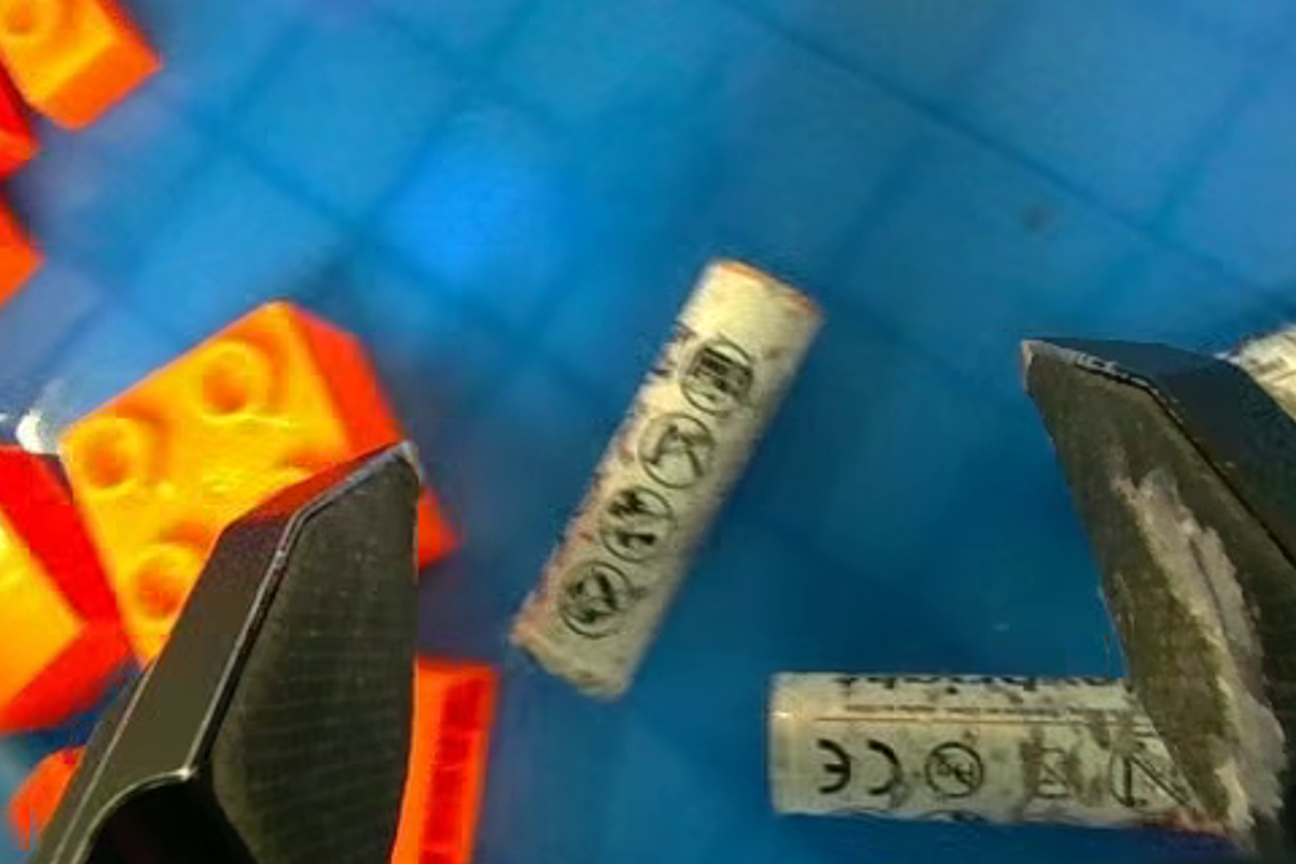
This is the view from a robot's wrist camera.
How long is the loose battery seen at (668, 473) from one end to the other (cm)? Answer: About 5.0cm
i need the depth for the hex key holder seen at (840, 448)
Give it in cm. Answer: No hex key holder in view
